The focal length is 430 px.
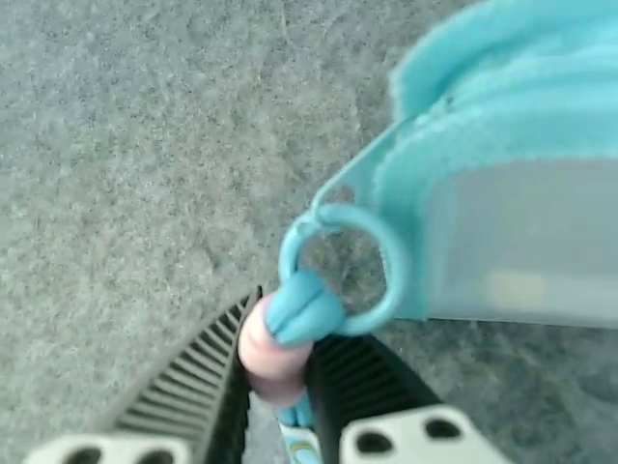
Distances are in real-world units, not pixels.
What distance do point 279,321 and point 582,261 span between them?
0.345 ft

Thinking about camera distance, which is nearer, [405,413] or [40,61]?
[405,413]

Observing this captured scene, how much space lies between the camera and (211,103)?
182 millimetres

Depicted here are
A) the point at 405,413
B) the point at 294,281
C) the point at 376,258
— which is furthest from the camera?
the point at 376,258

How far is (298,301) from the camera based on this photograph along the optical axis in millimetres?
99

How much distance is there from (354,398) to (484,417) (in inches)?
3.11

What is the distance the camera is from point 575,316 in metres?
0.14

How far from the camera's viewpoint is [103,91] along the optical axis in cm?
19.7

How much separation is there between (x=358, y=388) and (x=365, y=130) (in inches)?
4.07

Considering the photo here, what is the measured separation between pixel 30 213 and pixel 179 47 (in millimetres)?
101

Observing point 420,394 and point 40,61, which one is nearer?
point 420,394

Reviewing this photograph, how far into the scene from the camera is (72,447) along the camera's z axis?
74 mm

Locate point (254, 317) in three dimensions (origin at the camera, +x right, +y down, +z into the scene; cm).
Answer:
(-1.3, 1.9, 10.2)

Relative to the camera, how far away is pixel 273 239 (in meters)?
0.17

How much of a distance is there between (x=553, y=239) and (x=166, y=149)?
0.497ft

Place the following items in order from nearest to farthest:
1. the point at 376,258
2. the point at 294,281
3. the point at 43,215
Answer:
the point at 294,281 < the point at 376,258 < the point at 43,215

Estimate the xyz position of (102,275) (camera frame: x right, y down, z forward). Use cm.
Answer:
(-8.8, 1.7, 18.7)

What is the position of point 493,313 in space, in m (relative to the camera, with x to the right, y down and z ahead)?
(0.062, 0.026, 0.147)

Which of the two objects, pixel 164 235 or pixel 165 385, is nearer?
pixel 165 385

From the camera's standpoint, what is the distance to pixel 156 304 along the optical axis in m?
0.18

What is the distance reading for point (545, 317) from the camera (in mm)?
145

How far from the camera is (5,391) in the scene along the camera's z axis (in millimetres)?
193

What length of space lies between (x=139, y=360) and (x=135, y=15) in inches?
5.98
